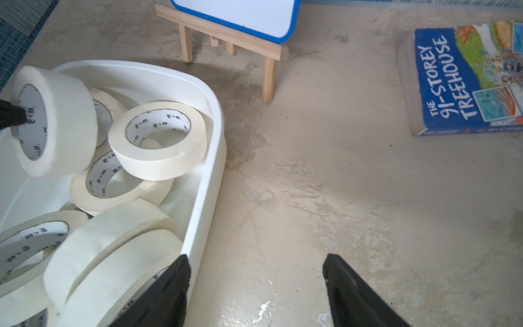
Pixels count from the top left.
Laterally, the wooden stand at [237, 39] lies away from the gripper tips by 1.2 inches left.
The book is at a depth of 9.3 inches.
The pinched cream masking-tape roll at [137, 217] lies roughly 6.3 inches from the fingertips.
In the wrist camera view, aligning the jaws with the book takes a move of 10.2 inches right and 3.4 inches up.
Counting only the direction the gripper points, the wooden stand is ahead of the jaw tips by 8.5 inches.
